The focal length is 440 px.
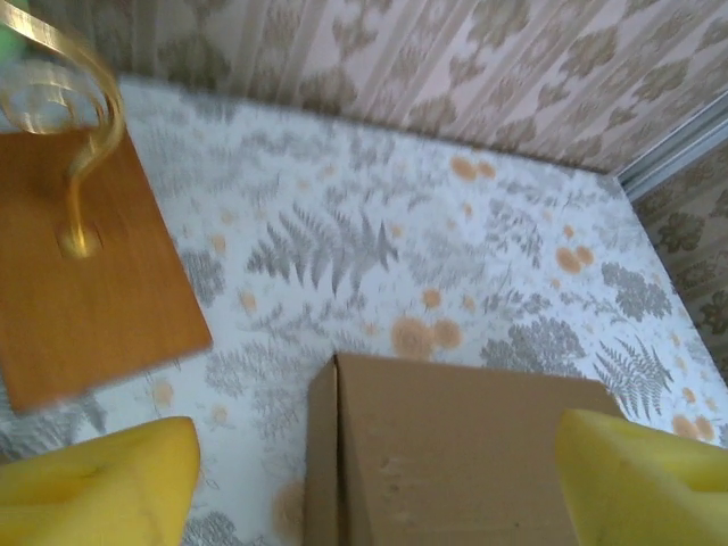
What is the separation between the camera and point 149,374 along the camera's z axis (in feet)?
1.011

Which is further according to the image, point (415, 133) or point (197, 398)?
point (415, 133)

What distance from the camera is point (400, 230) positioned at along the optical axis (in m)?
0.475

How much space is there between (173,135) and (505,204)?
1.306ft

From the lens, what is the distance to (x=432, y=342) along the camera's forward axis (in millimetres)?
423

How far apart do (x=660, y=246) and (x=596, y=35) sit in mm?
398

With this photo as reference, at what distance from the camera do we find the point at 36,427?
269mm

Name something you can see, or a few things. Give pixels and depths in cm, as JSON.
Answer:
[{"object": "wooden board", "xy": [80, 296], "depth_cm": 29.7}]

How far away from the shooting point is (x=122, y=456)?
0.073 meters

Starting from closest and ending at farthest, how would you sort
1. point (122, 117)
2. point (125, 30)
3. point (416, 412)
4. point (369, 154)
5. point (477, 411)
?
1. point (122, 117)
2. point (416, 412)
3. point (477, 411)
4. point (125, 30)
5. point (369, 154)

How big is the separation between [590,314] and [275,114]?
0.441 m

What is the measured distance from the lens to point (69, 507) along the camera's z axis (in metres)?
0.060

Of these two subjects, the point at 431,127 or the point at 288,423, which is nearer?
the point at 288,423

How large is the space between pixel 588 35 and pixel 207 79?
0.421 metres

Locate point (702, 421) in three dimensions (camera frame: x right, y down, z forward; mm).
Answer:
(408, 180, 535)

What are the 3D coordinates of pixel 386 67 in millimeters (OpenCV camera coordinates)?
(20, -225, 482)

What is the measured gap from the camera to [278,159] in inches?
17.72

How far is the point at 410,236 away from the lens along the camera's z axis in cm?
47.7
